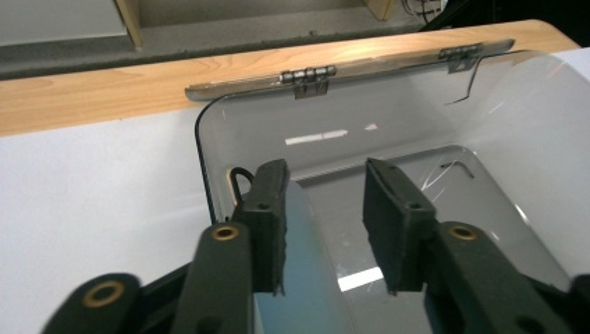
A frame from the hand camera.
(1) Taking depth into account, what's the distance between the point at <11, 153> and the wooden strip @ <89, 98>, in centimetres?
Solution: 8.7 centimetres
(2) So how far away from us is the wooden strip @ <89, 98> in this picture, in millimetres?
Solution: 294 millimetres
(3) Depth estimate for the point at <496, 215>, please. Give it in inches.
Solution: 9.3 inches
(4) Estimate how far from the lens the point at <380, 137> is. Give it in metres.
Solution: 0.240 metres
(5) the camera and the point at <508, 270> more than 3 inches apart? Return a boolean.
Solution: false
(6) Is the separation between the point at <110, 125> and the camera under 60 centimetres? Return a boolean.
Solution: true
